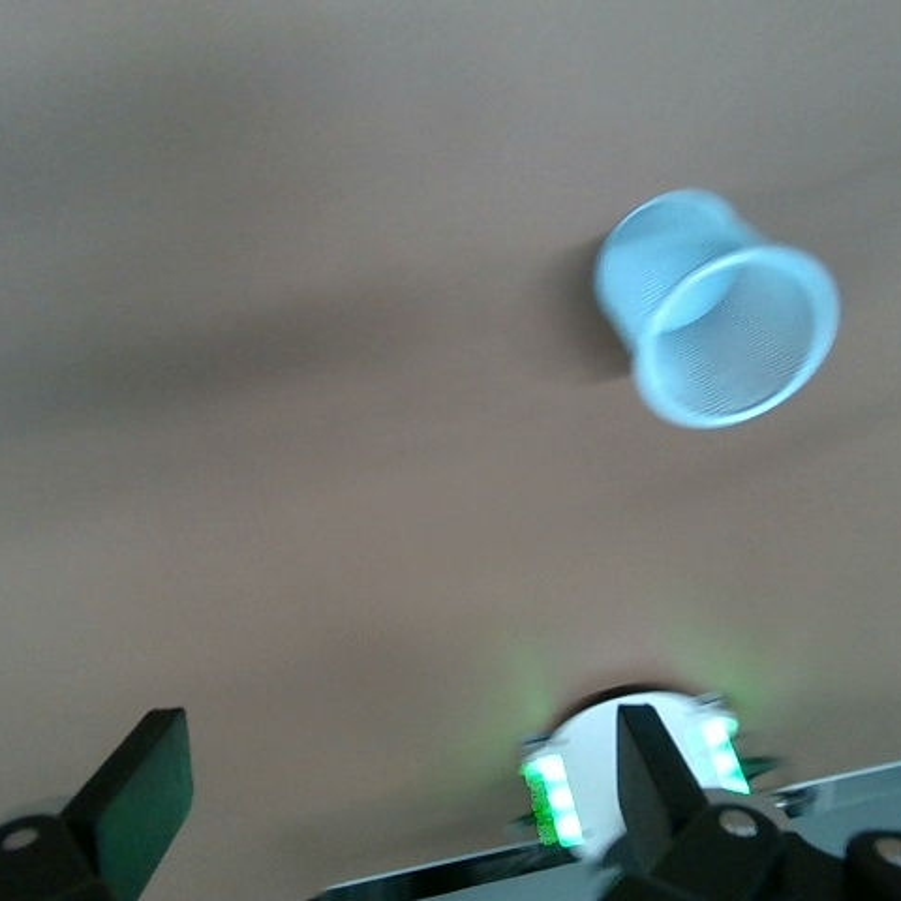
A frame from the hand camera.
What translation, in cm, carries the fingertip point onto the light blue cup? Express it along the camera axes: x forward, y left, z up.
24.4, -16.4, 13.8
